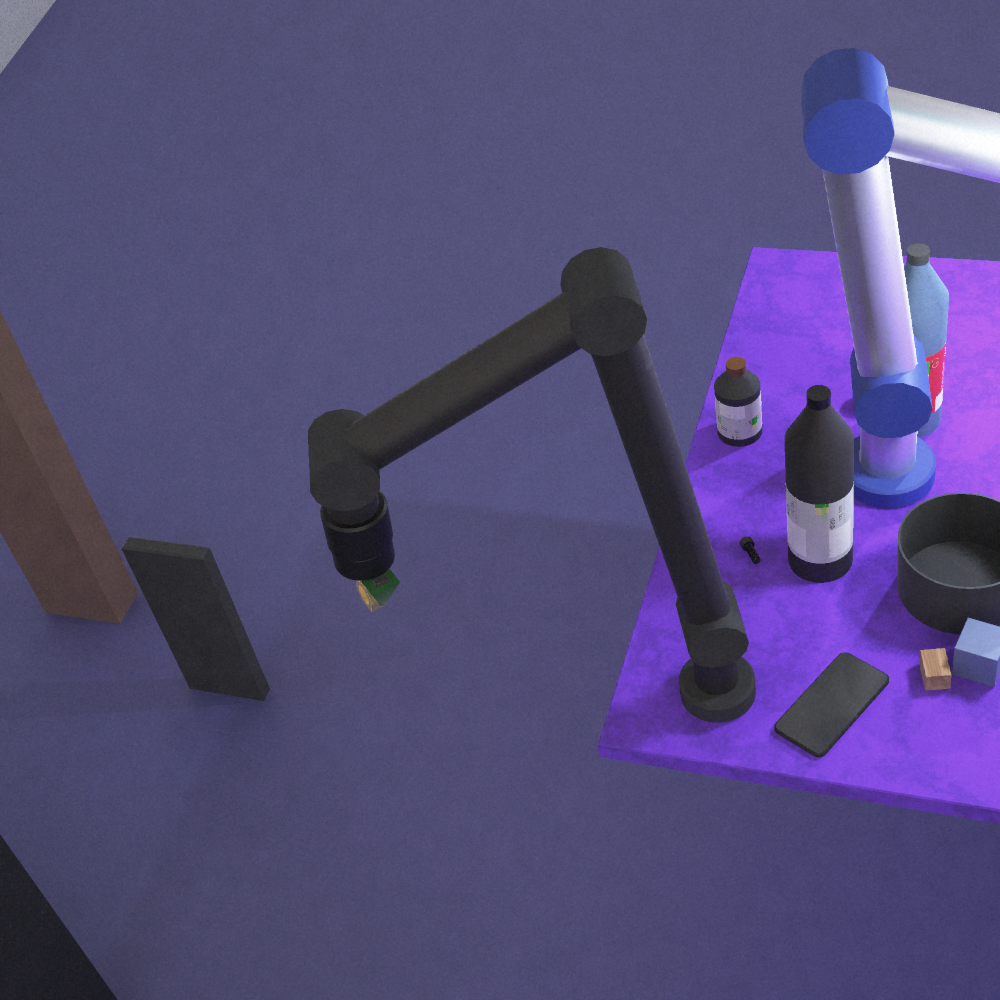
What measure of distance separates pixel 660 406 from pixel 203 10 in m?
4.514

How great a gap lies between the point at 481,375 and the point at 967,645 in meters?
0.777

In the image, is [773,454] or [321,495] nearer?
[321,495]

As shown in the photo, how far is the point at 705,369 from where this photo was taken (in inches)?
150.31

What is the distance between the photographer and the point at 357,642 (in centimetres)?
337.0

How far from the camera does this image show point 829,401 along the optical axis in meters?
1.914

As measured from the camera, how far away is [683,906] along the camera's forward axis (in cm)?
280.5

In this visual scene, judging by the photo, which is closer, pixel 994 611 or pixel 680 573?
pixel 680 573

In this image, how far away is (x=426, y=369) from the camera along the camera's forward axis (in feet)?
13.075

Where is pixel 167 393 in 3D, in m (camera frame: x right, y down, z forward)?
(-0.884, -0.283, 4.082)

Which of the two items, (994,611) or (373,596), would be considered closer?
(373,596)

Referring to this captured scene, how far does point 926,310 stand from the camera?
210.3 centimetres

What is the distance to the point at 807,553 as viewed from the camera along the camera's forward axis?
2.070 meters

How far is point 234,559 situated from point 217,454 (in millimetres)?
383

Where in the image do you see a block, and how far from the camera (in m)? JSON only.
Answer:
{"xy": [978, 652], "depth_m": 1.917}

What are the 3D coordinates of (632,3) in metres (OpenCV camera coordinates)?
(0.445, -1.668, 5.155)

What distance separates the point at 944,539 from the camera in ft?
6.927

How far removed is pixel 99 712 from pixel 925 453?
194.8 centimetres

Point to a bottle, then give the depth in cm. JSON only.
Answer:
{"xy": [819, 490], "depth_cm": 197.7}
